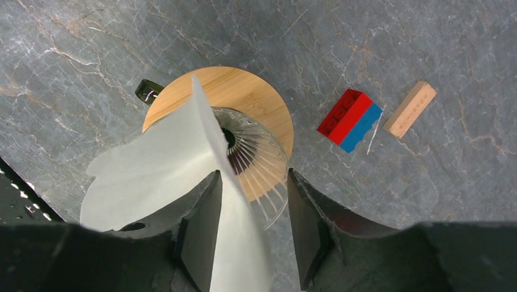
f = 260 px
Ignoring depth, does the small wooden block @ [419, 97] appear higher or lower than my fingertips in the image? Higher.
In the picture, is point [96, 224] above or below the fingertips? Below.
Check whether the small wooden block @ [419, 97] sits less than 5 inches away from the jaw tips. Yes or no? No.
